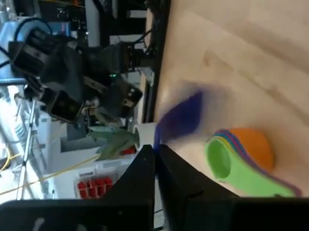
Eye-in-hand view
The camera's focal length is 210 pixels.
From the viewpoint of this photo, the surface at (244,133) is twelve inches away.
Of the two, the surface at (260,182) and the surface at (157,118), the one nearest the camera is the surface at (260,182).
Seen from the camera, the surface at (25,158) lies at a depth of one hundred sixty-nine inches.
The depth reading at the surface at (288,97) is eleven inches.
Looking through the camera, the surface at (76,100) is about ten inches away.
